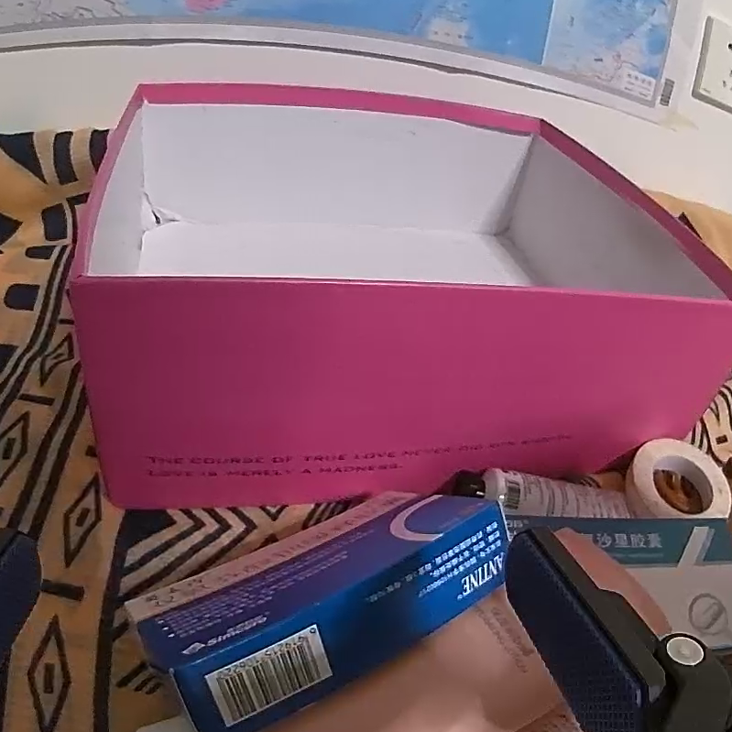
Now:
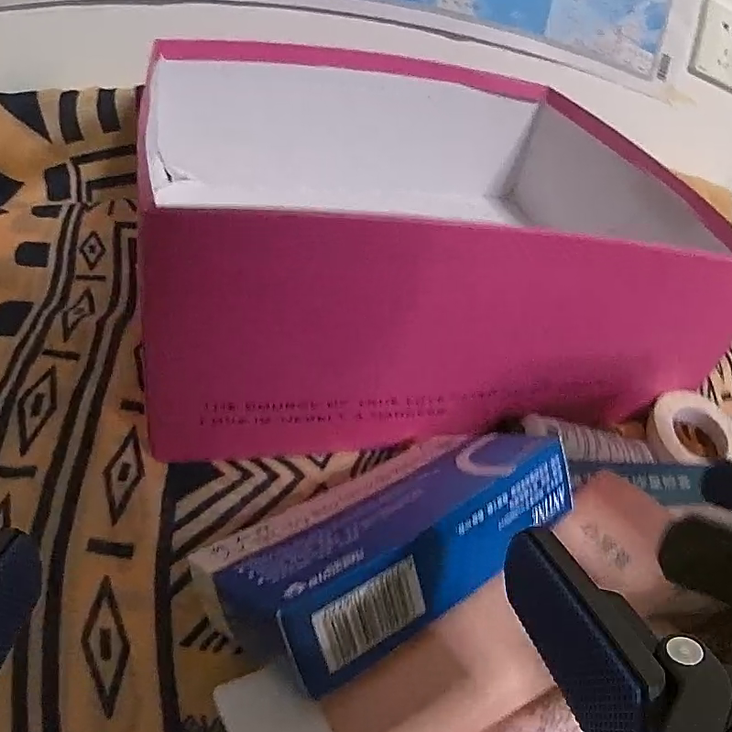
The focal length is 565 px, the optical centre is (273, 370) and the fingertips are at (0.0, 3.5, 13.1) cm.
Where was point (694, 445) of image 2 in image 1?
[677, 496]
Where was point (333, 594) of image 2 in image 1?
[232, 656]
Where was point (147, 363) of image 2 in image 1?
[95, 419]
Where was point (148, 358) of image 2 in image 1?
[95, 415]
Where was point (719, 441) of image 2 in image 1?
[704, 491]
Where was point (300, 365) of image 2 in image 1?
[248, 422]
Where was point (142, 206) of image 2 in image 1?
[77, 280]
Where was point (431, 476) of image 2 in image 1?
[362, 539]
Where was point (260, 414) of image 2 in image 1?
[206, 468]
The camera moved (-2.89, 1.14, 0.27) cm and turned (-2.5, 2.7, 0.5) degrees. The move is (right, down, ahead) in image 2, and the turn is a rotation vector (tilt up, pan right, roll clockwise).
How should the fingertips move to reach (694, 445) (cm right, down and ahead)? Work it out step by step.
In image 1: (677, 496)
Lens distortion: too large to triangulate
Depth by eye ~ 23.1 cm
Right of the camera ~ 21.8 cm
Down from the camera ~ 3.9 cm
Offset = (right, down, depth) - fingertips = (21.8, 3.9, 23.1) - (0.0, 3.5, 13.1) = (21.8, 0.4, 10.0) cm
Is that point where the fingertips would close? no
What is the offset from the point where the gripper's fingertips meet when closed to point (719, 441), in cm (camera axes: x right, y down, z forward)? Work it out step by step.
In image 1: (704, 491)
Lens distortion: too large to triangulate
Depth by eye ~ 22.5 cm
Right of the camera ~ 23.2 cm
Down from the camera ~ 3.7 cm
Offset = (right, down, depth) - fingertips = (23.2, 3.7, 22.5) - (0.0, 3.5, 13.1) = (23.2, 0.2, 9.4) cm
Is that point where the fingertips would close? no
